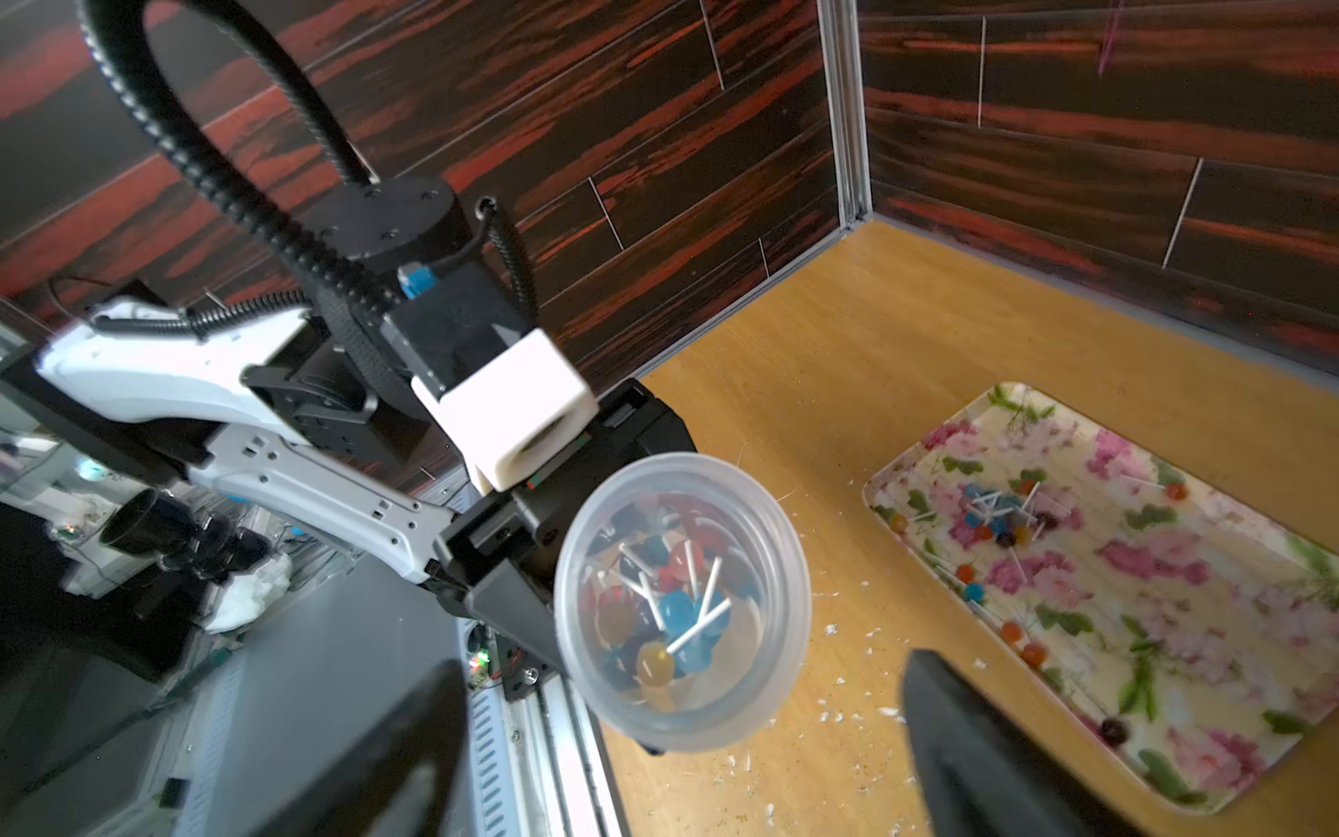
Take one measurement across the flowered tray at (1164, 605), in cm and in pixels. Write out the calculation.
Real span: about 21.1 cm
Opposite edges: (1030, 667), (1209, 485)
Apparent span = sqrt((1209 - 1030)^2 + (667 - 485)^2) = 255 px
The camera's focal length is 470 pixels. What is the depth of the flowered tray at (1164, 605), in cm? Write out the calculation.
Distance = focal length * real span / apparent span = 470 * 21.1 / 255 = 38.9 cm
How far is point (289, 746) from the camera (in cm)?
57.2
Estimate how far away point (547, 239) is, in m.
0.671
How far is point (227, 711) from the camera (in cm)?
64.6
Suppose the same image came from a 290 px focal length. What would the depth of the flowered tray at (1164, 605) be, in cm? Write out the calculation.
Distance = focal length * real span / apparent span = 290 * 21.1 / 255 = 24.0 cm
